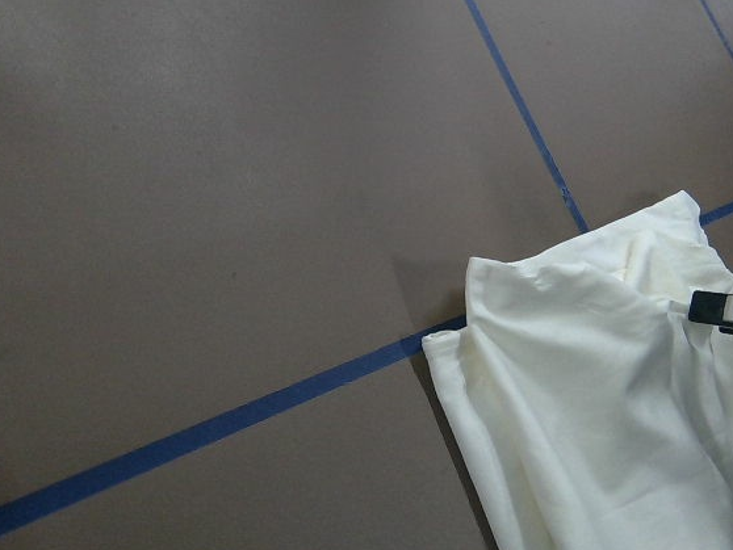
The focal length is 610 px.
Question: Please report the distance between the lens and pixel (x=439, y=145). Answer in cm. Roughly is fine. Just the number.
Answer: 40

Question: How do pixel (x=712, y=453) and pixel (x=189, y=278) compare, which is closer to the camera?
Answer: pixel (x=189, y=278)

Question: Need depth of pixel (x=78, y=416) from the camera. Answer in cm. Roughly is fine. Just the number.
Answer: 25

Question: Give me the range from the camera to pixel (x=594, y=479). Answer in cm. Roughly is fine. Just the number.
Answer: 34

